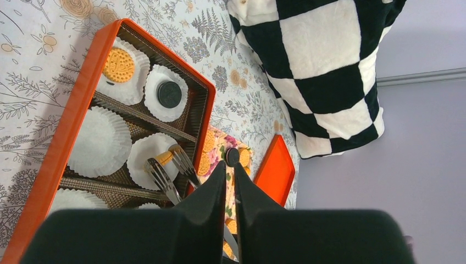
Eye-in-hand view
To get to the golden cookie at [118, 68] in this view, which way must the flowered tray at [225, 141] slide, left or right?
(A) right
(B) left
B
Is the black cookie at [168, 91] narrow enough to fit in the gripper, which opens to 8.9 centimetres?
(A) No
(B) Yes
B
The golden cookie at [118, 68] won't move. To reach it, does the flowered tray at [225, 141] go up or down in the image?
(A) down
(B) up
B
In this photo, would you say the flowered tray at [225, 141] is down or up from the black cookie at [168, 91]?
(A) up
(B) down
B
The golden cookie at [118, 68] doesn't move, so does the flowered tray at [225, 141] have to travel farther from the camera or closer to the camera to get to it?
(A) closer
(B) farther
A
